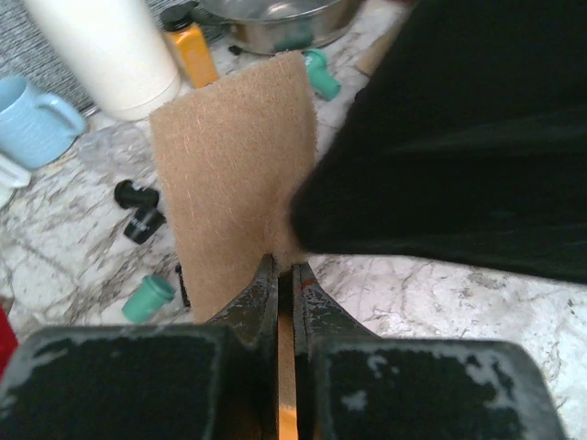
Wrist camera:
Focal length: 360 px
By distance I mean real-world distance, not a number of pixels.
Straight-line distance, pixel <111, 65> to pixel <459, 417>: 53.1 centimetres.
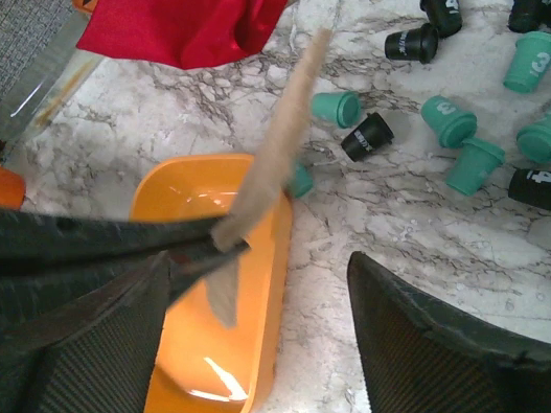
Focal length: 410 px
Straight-line distance, pixel <301, 314> to pixel <488, 139>: 22.6 centimetres.
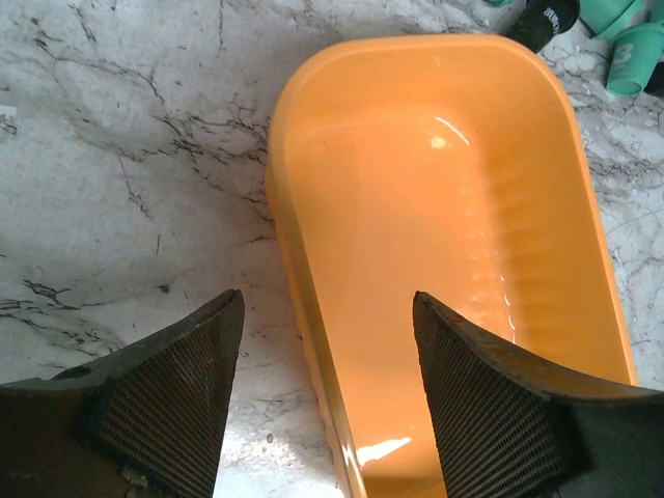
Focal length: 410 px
Straight-line distance, pixel <426, 324> to pixel <603, 87>: 30.1 centimetres.
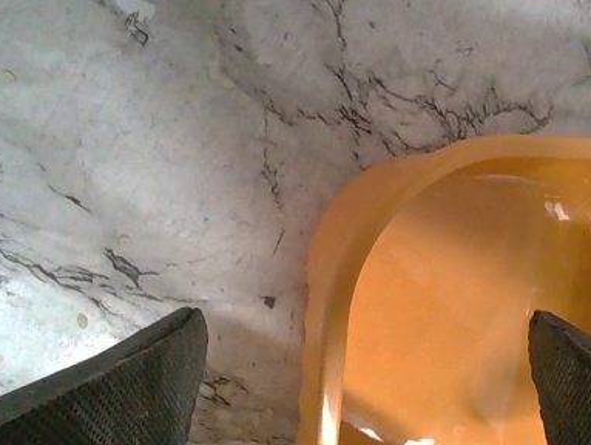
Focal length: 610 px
Straight-line distance, pixel <88, 96> to pixel <408, 107>: 10.6 centimetres.
